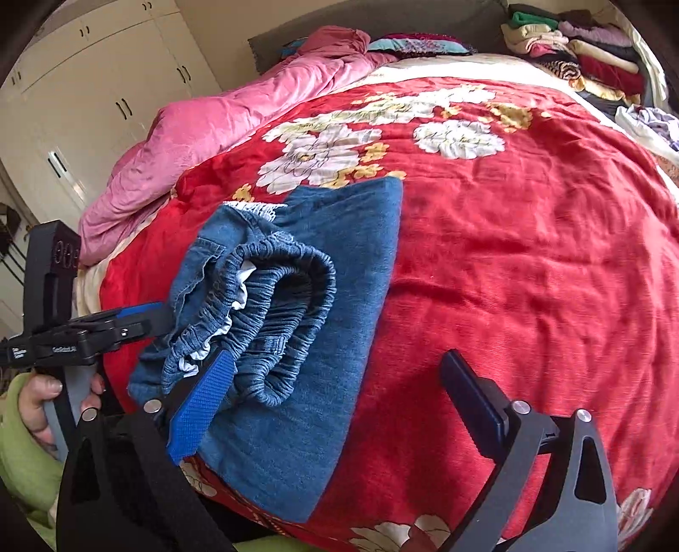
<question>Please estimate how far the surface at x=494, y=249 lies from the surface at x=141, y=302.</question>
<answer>Roughly 37.5 cm.</answer>
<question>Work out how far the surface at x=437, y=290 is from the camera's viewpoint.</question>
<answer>Roughly 14.2 cm.</answer>
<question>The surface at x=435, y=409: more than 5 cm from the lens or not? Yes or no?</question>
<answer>Yes.</answer>
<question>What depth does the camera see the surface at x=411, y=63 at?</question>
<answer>Roughly 87.3 cm.</answer>
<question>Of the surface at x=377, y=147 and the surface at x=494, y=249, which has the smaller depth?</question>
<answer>The surface at x=494, y=249.</answer>
